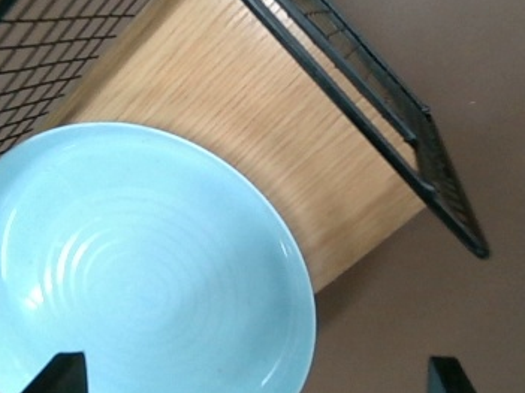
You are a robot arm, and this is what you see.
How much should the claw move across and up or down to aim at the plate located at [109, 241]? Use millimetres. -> 79 mm left, 9 mm up.
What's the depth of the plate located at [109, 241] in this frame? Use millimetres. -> Around 274 mm.
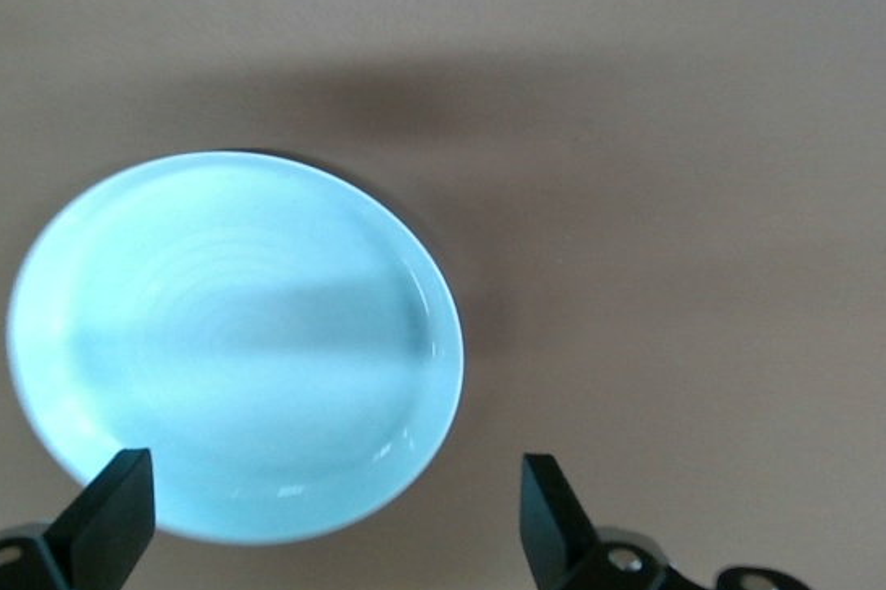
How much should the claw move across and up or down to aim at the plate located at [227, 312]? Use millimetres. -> 55 mm left, 17 mm up.
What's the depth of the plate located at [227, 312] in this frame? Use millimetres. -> Around 268 mm.
